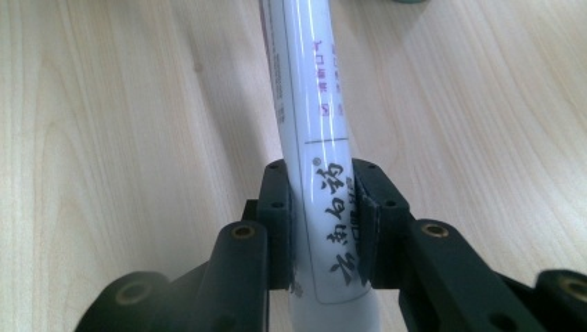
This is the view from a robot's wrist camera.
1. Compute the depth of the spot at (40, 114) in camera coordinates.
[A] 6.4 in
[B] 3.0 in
[A] 6.4 in
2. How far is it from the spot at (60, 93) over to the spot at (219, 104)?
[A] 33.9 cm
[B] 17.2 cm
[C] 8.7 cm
[C] 8.7 cm
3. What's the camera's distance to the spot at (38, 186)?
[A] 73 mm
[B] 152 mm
[B] 152 mm
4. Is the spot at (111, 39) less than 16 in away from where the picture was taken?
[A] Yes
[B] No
[A] Yes
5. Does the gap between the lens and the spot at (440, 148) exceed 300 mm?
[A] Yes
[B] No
[B] No
